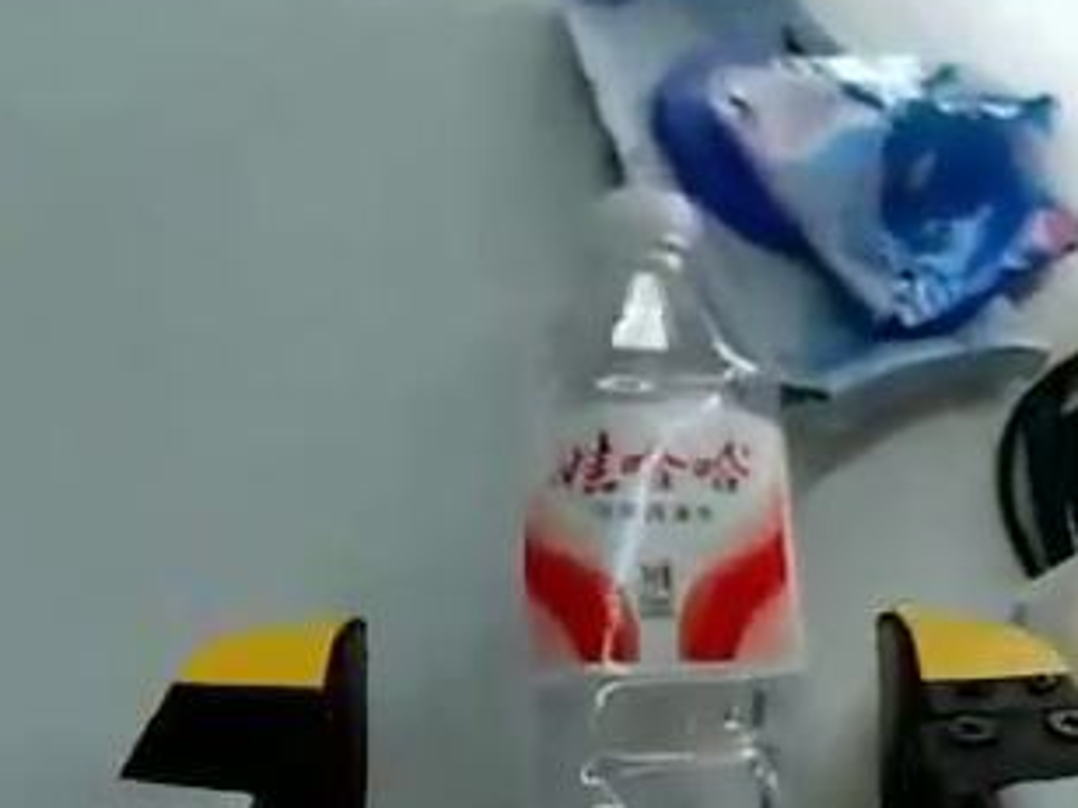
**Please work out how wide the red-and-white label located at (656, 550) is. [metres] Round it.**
about 0.05 m

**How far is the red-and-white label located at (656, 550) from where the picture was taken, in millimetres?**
about 119 mm

